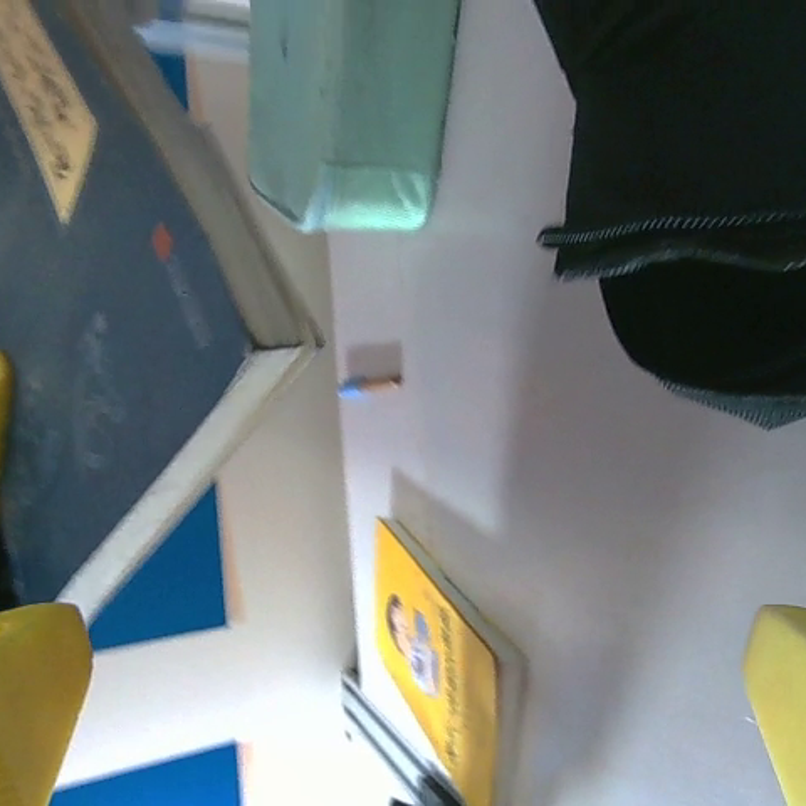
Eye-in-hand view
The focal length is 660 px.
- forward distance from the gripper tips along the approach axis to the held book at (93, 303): 7cm
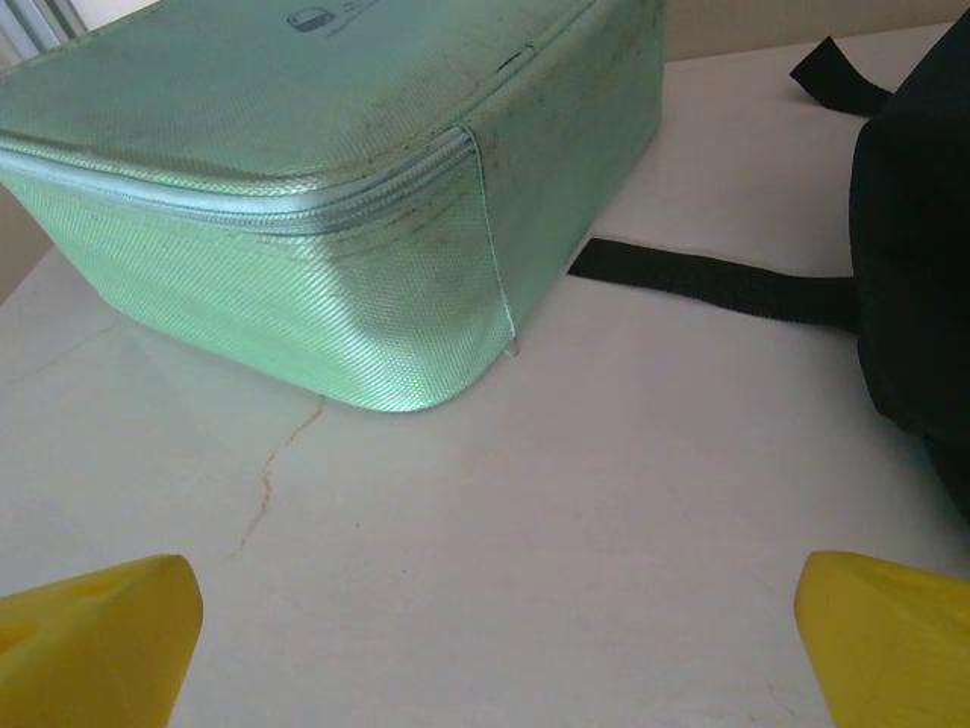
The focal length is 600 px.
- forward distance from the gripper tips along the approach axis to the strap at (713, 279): 15cm
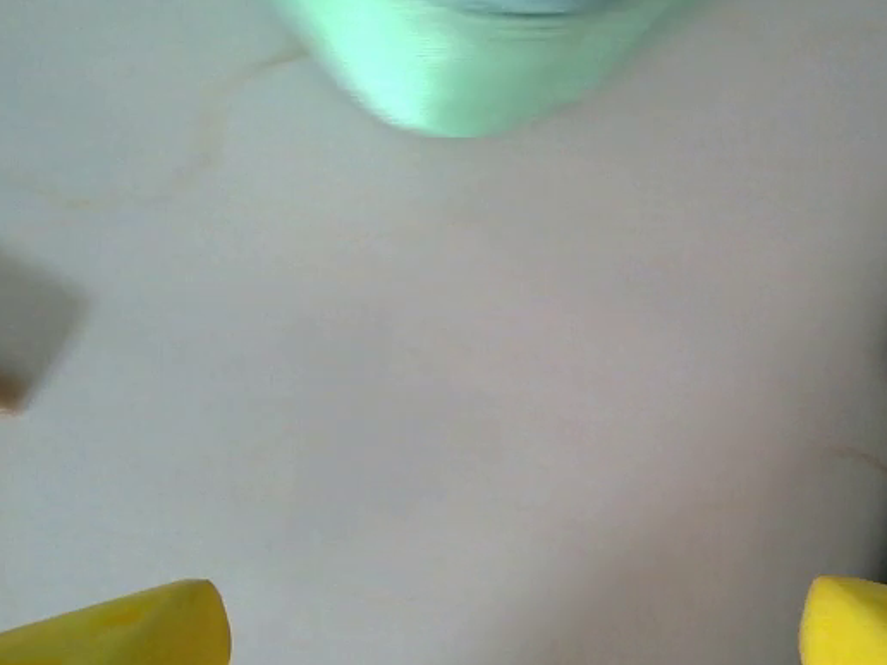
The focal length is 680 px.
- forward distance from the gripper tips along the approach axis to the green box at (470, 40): 8cm
